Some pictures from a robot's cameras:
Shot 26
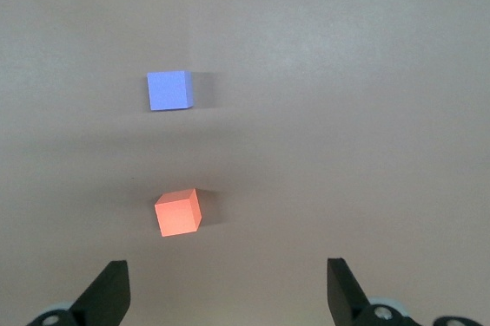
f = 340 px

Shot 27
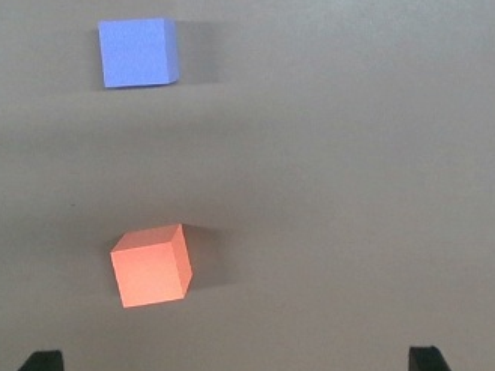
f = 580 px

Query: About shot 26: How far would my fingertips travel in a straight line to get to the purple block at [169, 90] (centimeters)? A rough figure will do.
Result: I'd put it at 41 cm.
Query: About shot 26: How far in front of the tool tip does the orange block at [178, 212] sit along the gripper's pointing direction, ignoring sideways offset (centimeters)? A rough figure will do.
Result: Around 40 cm forward.
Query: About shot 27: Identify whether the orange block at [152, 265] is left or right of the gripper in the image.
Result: Pretty sure it's left.
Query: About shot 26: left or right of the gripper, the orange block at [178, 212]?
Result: Left!
